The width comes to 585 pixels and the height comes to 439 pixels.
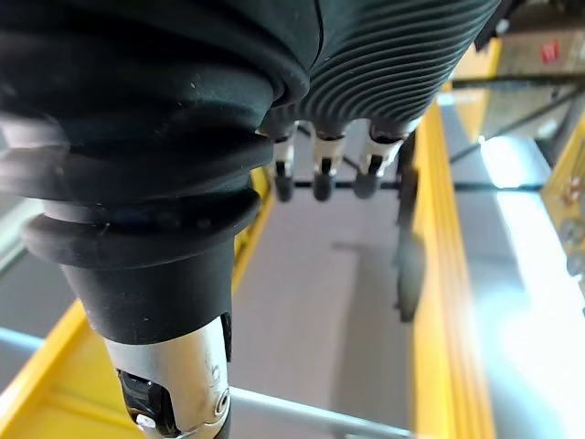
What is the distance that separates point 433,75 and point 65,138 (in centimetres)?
10.7

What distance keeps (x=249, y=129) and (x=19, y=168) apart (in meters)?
0.05

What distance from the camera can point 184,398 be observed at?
0.08 m

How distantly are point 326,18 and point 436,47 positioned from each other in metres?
0.04

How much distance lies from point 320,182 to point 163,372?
135mm

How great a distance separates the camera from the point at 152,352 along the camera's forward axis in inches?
3.15

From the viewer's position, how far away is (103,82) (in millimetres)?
45

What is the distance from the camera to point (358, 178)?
0.17m

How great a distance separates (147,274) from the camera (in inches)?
2.67

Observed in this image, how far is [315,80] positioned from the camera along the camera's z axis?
9.4 centimetres

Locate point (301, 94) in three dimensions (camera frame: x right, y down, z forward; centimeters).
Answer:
(0.4, -3.7, 7.6)

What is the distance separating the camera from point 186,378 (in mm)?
83

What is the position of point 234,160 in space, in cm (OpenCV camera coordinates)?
(-1.2, -1.6, 6.2)

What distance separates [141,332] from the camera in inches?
3.01

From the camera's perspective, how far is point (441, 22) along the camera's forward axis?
2.96 inches

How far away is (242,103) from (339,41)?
37 mm

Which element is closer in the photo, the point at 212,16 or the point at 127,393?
the point at 212,16

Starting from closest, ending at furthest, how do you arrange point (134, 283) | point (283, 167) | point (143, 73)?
point (143, 73), point (134, 283), point (283, 167)

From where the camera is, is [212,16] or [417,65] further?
[417,65]

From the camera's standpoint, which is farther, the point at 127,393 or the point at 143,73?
the point at 127,393

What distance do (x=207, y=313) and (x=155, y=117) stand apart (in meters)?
0.06

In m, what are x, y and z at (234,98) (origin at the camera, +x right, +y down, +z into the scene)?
(-0.011, -0.029, 0.061)

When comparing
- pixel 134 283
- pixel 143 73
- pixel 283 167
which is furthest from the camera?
pixel 283 167
